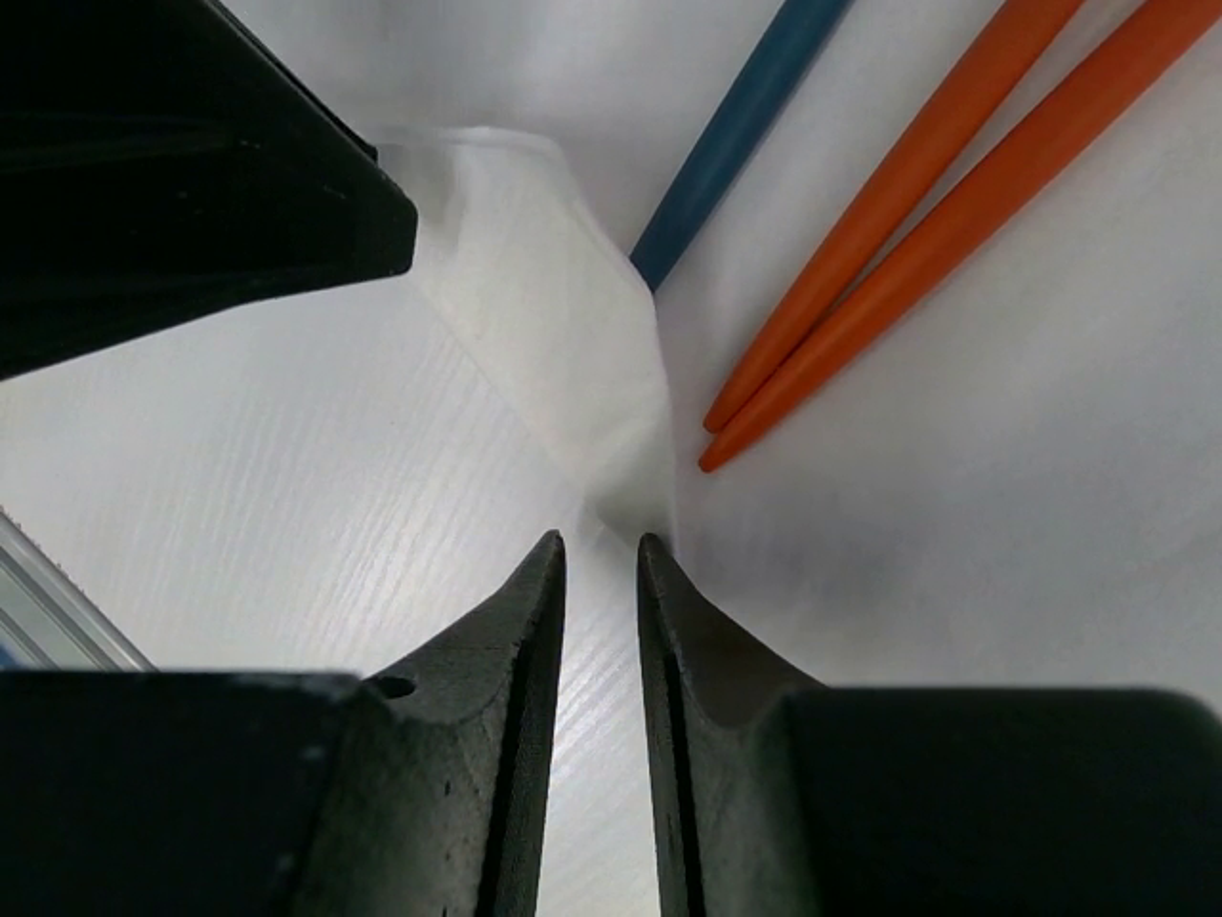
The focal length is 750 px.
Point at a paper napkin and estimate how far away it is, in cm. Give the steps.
Pixel: (556, 308)
Opposite edges: (433, 128), (675, 517)
Apparent size = √((675 − 433)² + (517 − 128)²) = 458 px
Real size ≈ 8.9 cm
Distance from the camera = focal length × real size / apparent size = 750 × 8.9 / 458 = 14.6 cm
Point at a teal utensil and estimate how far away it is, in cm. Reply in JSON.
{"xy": [736, 134], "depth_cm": 11.7}
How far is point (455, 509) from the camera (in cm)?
17.1
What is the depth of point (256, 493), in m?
0.20
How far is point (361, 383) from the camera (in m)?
0.17
